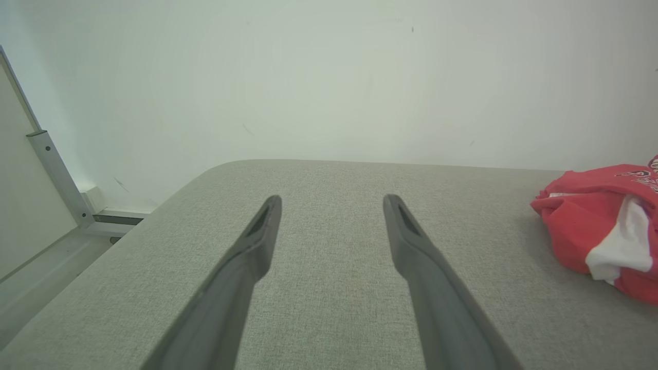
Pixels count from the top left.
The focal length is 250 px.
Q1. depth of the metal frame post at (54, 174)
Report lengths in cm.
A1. 67.0 centimeters

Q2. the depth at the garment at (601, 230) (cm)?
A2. 21.6 centimeters

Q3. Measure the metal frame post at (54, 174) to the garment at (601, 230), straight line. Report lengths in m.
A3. 1.128 meters

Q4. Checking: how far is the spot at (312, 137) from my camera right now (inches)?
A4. 25.6 inches

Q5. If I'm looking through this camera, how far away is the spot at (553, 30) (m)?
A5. 0.494 meters

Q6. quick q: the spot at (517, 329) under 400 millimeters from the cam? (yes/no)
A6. yes

